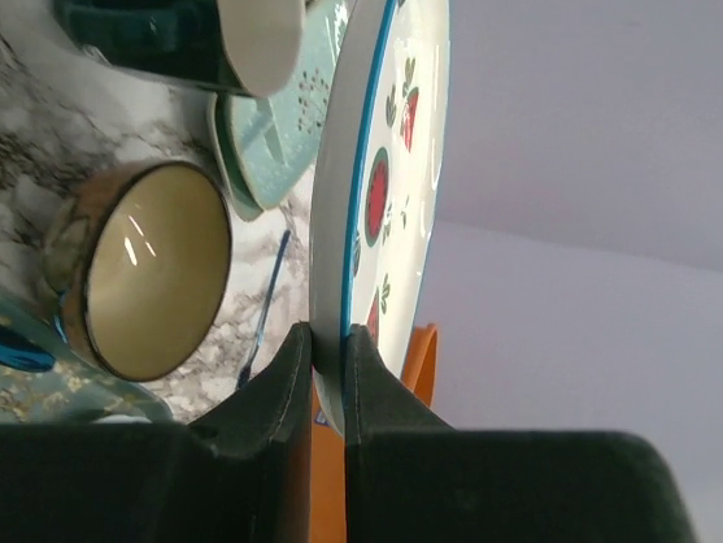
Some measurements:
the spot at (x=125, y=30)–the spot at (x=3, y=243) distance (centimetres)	13.9
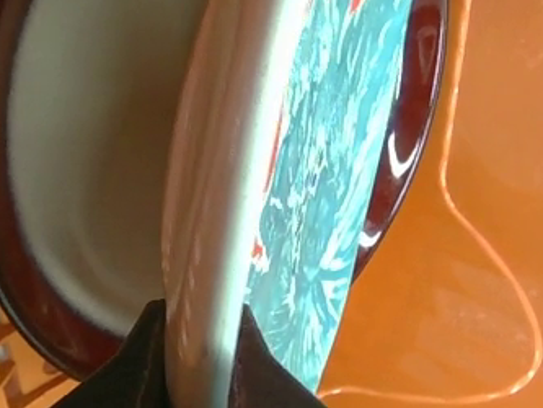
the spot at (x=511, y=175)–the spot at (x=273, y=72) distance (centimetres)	21.5
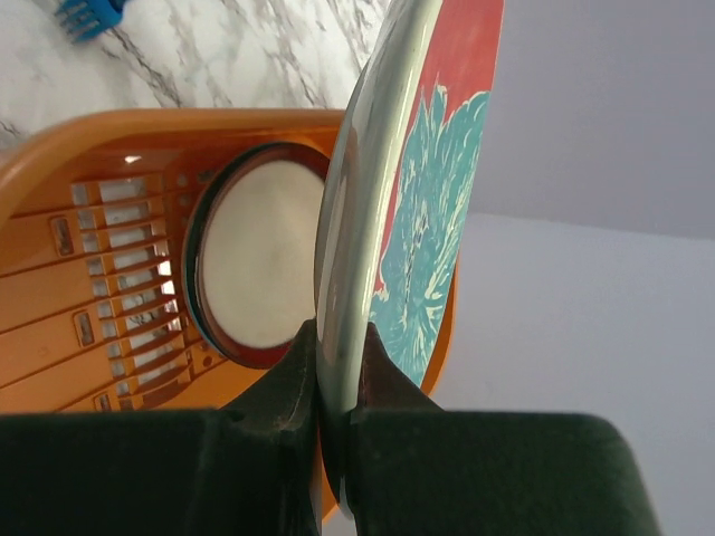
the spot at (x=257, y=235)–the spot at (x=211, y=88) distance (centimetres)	12.8
